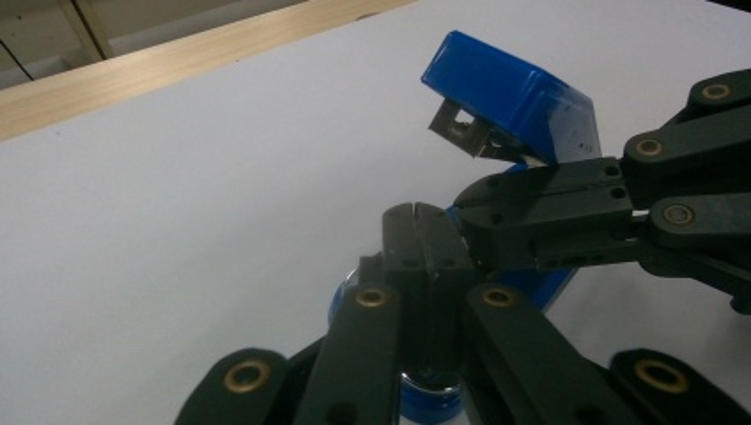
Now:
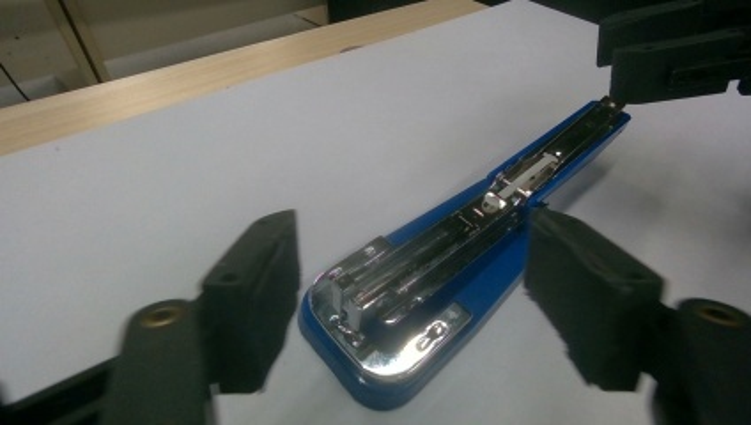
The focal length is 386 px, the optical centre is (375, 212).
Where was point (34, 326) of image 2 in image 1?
[42, 329]
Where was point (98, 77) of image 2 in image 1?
[103, 55]
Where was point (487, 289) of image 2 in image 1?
[536, 281]
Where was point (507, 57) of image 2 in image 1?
[538, 20]
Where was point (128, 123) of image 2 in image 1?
[132, 102]
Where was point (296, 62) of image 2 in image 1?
[308, 33]
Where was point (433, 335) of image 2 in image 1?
hidden
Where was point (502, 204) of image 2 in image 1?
hidden
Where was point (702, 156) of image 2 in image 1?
out of view
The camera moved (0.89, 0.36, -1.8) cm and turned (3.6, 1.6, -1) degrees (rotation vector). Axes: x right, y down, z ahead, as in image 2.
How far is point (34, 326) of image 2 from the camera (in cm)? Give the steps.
Same point in image 1: (42, 329)
Lens distortion: small
With the camera's turn undone = (42, 329) rotated by (-3.6, -1.6, 1) degrees = (13, 353)
Disparity in y = 353 - 326 = 27 px
Pixels from centre = 353 - 212 = 141 px
Depth = (focal length * move down - pixels from centre * move ahead) / disparity = (386 * 0.36 - 141 * (-1.8)) / 27 = (138.96 - (-253.8)) / 27 = 392.76 / 27 = 14.5 cm
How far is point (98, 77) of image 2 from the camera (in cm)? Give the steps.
Same point in image 1: (103, 55)
Lens distortion: small
With the camera's turn undone = (103, 55) rotated by (-3.6, -1.6, 1) degrees = (96, 75)
Disparity in x = 96 - 98 = -2 px, too small to triangulate
Estimated depth ≈ 116.4 cm
